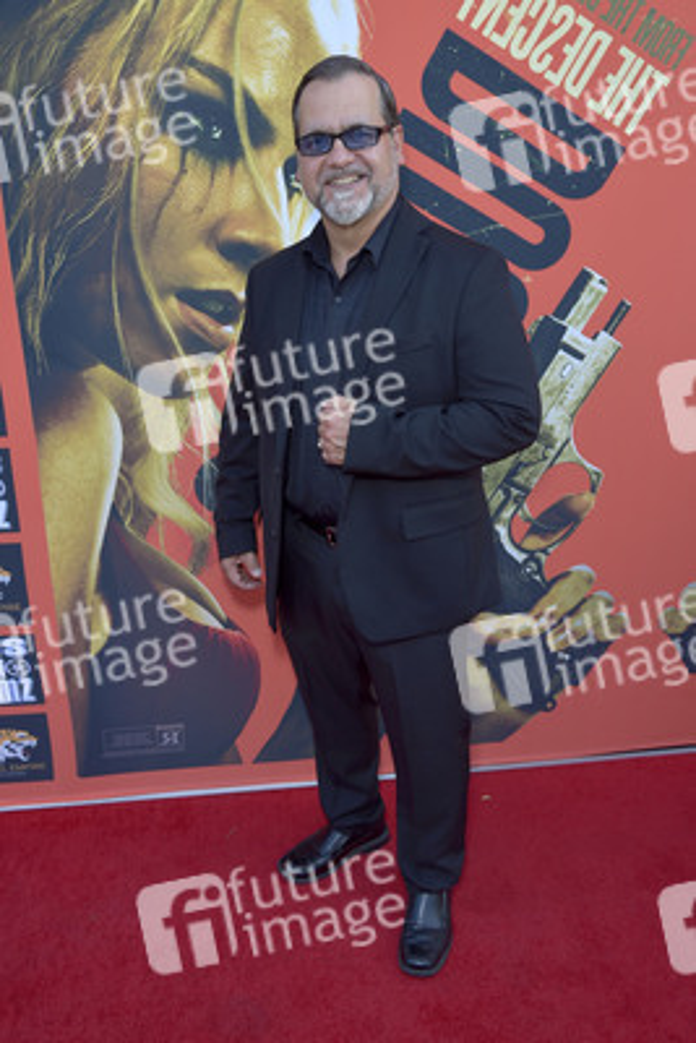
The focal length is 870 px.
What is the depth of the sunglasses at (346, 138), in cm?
145.5
